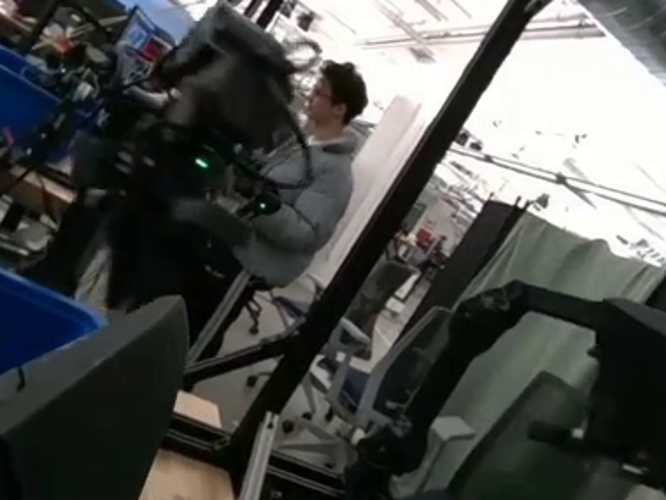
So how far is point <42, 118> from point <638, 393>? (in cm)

Straight line: 219.4 cm.

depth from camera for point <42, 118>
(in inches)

Somewhere near 77.2 in.

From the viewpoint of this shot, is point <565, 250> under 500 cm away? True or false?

True.

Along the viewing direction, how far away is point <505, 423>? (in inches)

90.6 in, roughly.

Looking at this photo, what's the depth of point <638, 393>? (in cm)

It's 9.4 cm away.

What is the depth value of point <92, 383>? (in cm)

It's roughly 7.5 cm from the lens.

